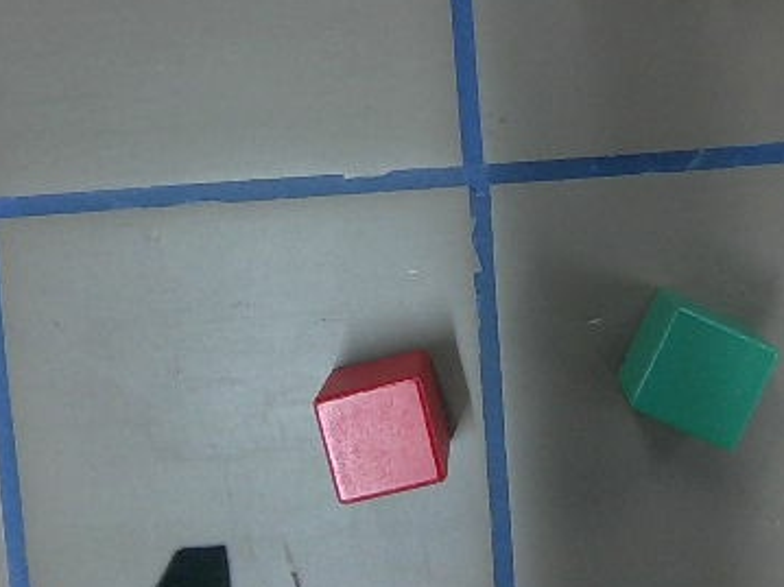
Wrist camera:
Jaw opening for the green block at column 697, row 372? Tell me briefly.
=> Maybe 0.061 meters.
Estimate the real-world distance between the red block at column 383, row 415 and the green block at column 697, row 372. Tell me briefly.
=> Around 0.141 meters.
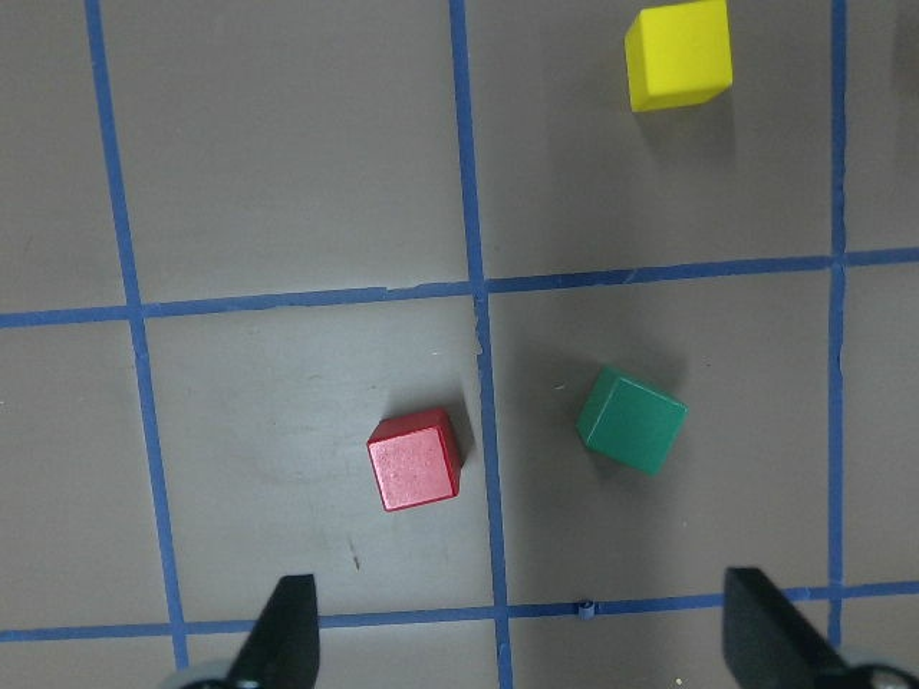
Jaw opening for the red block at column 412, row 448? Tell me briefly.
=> Maybe 0.056 meters.
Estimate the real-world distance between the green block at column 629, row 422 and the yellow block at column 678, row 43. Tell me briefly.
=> Around 0.231 meters.
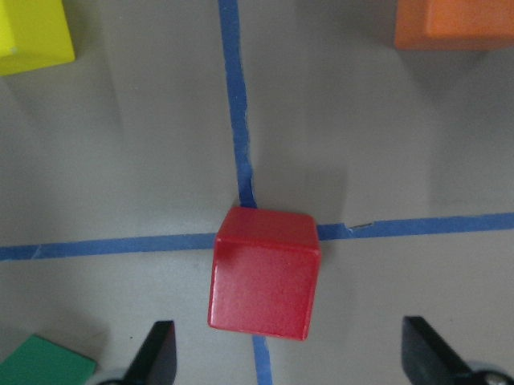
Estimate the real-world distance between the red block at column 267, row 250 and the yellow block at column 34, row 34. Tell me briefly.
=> Around 0.147 meters.
